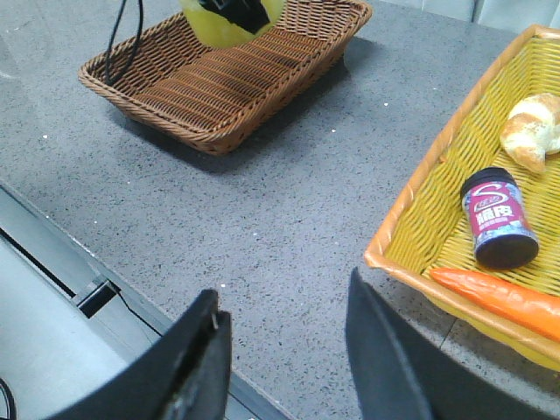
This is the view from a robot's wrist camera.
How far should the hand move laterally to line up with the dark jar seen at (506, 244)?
Should be 18 cm right.
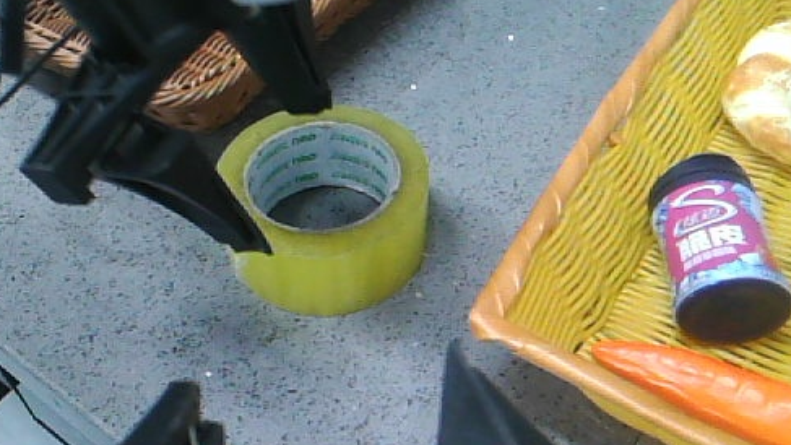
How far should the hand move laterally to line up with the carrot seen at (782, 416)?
Should be 18 cm right.
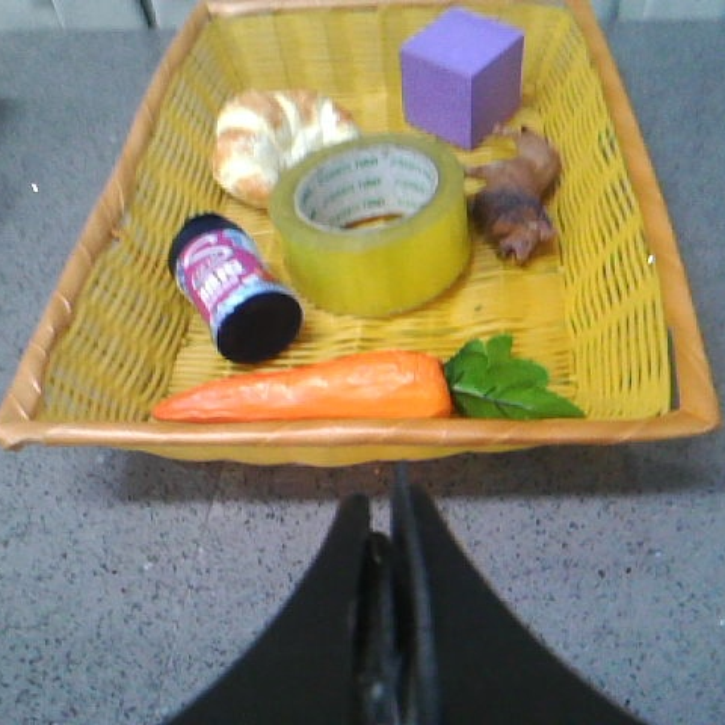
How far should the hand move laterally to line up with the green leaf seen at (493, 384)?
Should be 5 cm right.
